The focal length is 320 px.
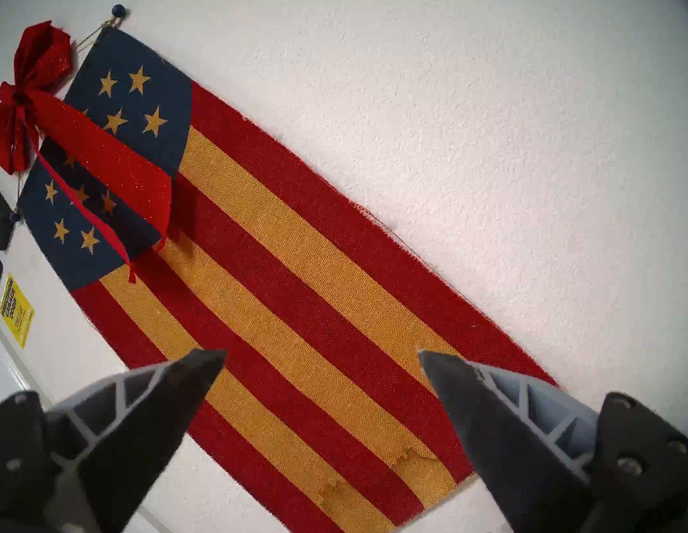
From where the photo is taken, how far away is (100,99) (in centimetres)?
35.5

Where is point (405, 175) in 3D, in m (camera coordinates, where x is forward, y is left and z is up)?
(0.307, -0.060, 0.088)

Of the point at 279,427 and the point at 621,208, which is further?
the point at 279,427

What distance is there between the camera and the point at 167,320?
35.5 cm

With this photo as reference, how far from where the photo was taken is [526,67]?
0.912 ft

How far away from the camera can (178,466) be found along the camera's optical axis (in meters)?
0.374

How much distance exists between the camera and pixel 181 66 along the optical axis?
0.336 metres

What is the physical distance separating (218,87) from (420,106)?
0.729 feet

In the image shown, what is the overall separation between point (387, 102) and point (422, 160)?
0.067 m

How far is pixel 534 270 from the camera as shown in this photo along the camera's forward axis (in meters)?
0.294

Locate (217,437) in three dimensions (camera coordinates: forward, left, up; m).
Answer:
(0.343, 0.148, -0.202)

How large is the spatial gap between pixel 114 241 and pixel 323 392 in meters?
0.296

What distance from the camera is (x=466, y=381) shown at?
0.088 metres

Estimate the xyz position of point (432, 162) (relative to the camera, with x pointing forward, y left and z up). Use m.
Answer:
(0.302, -0.086, 0.099)

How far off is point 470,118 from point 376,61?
0.357 feet

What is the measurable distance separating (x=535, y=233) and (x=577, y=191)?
57 mm

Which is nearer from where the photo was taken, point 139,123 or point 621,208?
point 621,208

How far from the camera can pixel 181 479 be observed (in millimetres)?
375

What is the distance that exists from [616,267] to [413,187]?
0.698 ft

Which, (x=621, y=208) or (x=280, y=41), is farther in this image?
(x=280, y=41)

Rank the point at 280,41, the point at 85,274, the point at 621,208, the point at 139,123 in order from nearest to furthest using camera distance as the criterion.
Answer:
the point at 621,208
the point at 280,41
the point at 139,123
the point at 85,274

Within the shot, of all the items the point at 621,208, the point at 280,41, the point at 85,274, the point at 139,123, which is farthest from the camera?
the point at 85,274

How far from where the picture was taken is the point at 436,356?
0.348 ft
